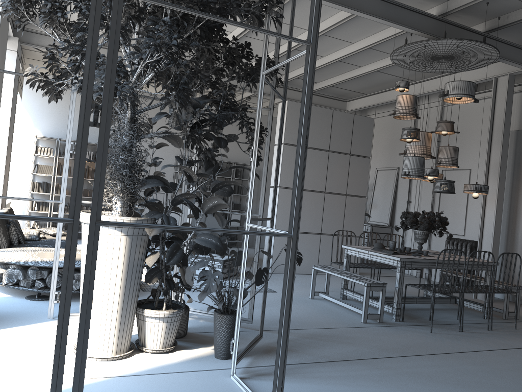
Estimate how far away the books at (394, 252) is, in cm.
602.0
